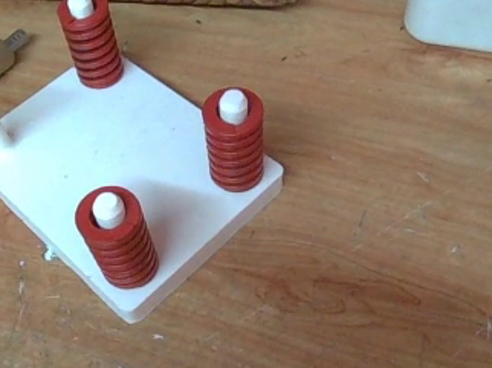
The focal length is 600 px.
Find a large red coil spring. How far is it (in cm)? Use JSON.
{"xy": [124, 251], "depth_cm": 26.8}
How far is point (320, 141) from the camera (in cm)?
35.8
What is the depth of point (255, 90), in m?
0.384
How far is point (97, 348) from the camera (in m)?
0.303
